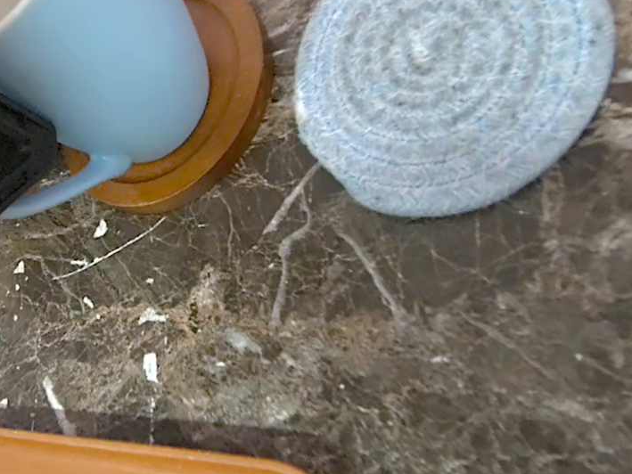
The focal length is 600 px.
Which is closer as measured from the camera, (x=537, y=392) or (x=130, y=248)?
(x=537, y=392)

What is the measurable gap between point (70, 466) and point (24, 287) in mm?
88

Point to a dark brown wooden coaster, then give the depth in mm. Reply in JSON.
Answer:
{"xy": [225, 112], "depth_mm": 248}

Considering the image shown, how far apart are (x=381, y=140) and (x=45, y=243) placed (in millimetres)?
166

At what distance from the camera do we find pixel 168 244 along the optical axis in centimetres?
25.3

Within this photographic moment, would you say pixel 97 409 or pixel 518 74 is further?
pixel 97 409

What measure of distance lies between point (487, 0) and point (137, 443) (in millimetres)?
201

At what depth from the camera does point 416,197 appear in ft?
0.715

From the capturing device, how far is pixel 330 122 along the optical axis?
0.236 metres

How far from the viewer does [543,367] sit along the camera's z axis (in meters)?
0.200

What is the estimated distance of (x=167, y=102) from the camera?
0.730 feet

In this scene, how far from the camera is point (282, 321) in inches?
8.97

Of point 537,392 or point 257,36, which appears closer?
point 537,392

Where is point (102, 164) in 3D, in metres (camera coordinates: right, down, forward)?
(-0.086, -0.027, 0.229)

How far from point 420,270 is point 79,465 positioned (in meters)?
0.151

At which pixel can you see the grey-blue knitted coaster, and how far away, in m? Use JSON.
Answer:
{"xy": [453, 66], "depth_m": 0.226}

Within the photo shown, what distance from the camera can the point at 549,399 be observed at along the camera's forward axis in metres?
0.197

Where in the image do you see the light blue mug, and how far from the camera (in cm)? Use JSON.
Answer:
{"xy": [54, 1], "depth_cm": 15.9}

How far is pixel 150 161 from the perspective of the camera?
252 mm

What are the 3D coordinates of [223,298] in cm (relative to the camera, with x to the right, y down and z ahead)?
(-3.8, 2.3, 23.8)
